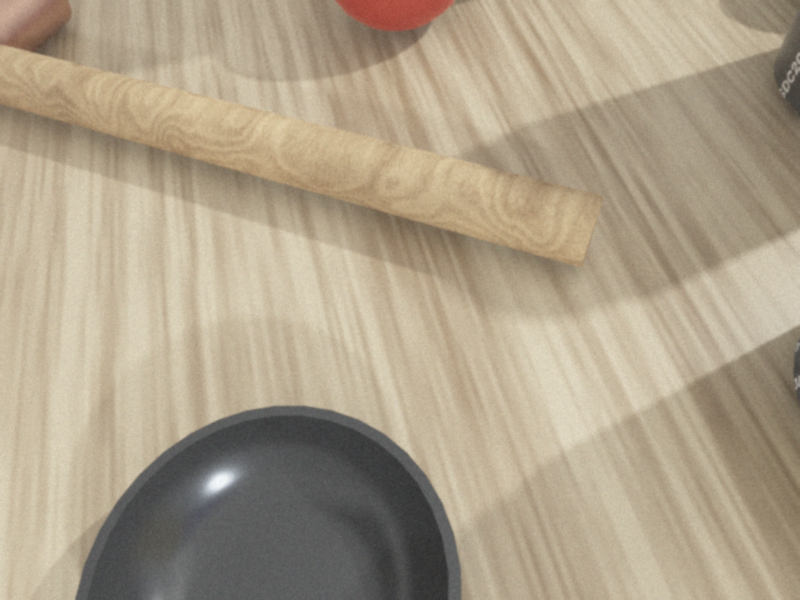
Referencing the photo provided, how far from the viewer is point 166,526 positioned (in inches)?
6.93

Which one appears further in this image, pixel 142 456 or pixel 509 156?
pixel 509 156

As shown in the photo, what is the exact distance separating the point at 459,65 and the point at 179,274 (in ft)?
0.500

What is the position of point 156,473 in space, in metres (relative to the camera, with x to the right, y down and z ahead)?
(-0.064, 0.045, 0.173)

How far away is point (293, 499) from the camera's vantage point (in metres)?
0.185

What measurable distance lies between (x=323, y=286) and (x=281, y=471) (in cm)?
7.0

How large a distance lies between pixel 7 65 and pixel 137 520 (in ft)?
0.678

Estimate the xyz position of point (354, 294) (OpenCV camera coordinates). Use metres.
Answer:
(-0.016, -0.002, 0.228)

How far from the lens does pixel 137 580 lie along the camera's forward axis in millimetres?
168

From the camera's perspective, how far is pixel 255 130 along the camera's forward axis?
241 mm

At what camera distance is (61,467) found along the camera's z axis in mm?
199

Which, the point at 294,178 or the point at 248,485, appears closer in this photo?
the point at 248,485

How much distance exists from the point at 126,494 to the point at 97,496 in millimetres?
31

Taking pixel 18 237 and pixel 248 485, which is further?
pixel 18 237

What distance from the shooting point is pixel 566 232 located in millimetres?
210

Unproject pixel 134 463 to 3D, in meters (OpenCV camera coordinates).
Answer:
(-0.080, 0.049, 0.199)

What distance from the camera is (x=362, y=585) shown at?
17.2 cm

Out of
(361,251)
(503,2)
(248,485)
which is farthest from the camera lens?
(503,2)

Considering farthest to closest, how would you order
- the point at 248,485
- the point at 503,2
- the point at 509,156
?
the point at 503,2, the point at 509,156, the point at 248,485

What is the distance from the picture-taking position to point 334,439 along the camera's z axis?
18.1cm

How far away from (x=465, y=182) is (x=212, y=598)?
5.70 inches

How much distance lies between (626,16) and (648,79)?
1.77 inches

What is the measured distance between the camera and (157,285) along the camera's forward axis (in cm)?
23.5
